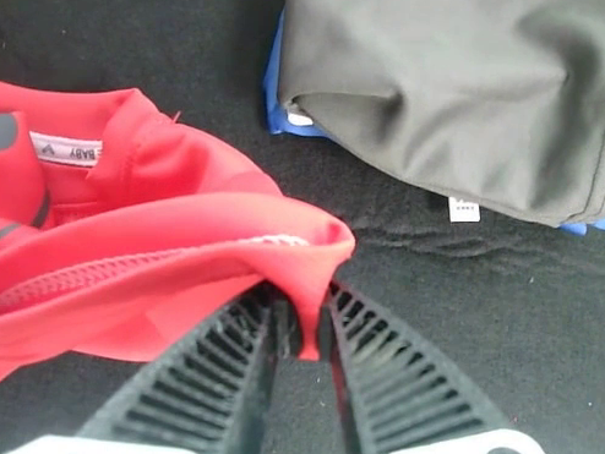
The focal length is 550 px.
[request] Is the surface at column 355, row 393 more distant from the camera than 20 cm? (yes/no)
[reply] No
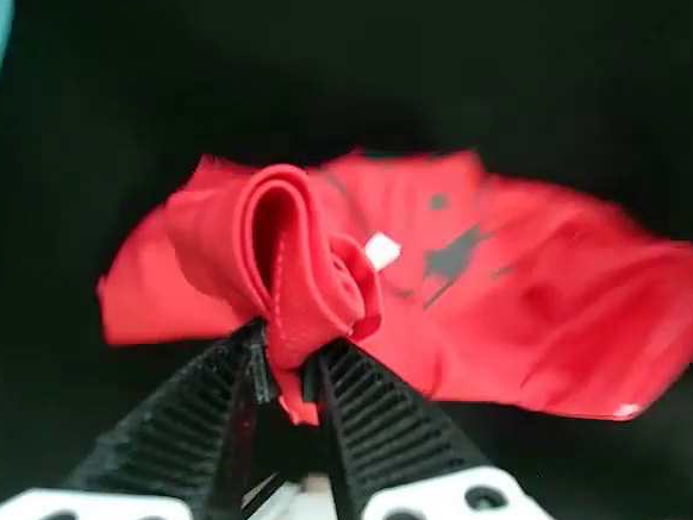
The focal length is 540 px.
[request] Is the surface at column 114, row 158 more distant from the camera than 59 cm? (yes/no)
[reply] No
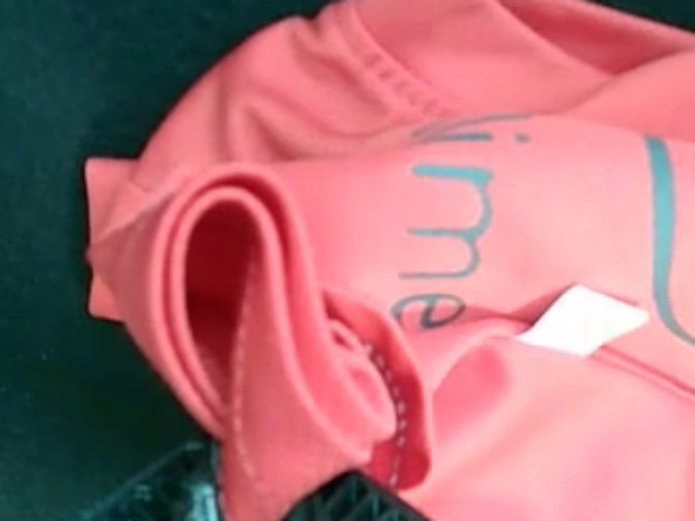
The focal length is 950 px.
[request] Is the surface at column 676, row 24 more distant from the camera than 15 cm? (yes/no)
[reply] Yes
